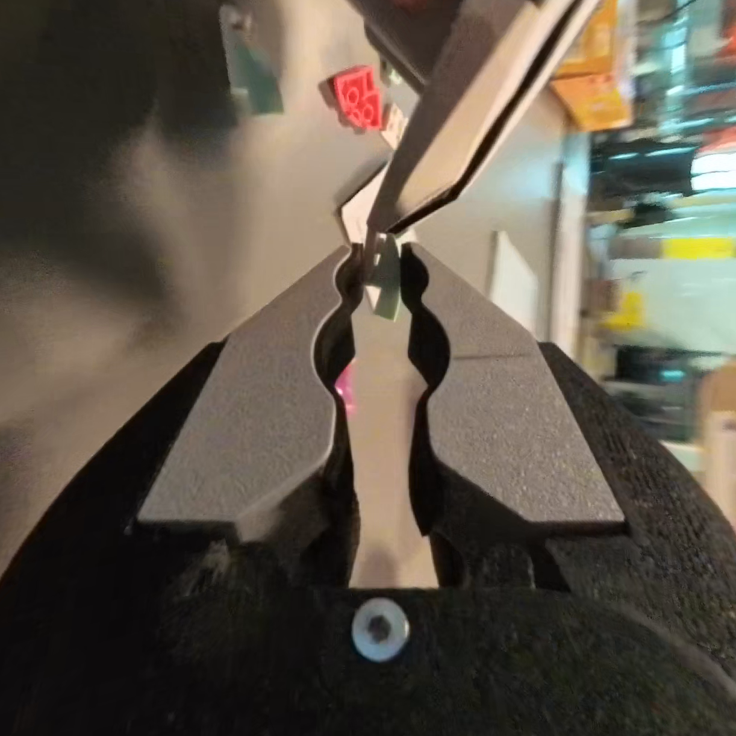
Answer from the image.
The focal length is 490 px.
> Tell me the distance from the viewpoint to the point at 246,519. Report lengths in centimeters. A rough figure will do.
About 7 cm.
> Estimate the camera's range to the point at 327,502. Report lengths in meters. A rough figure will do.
Roughly 0.08 m from the viewpoint.
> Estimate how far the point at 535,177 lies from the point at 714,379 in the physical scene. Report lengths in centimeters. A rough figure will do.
Best guess: 27 cm.
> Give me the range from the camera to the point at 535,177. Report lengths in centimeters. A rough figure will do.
Depth: 44 cm.
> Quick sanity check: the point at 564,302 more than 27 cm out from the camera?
Yes
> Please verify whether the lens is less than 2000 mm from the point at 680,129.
No
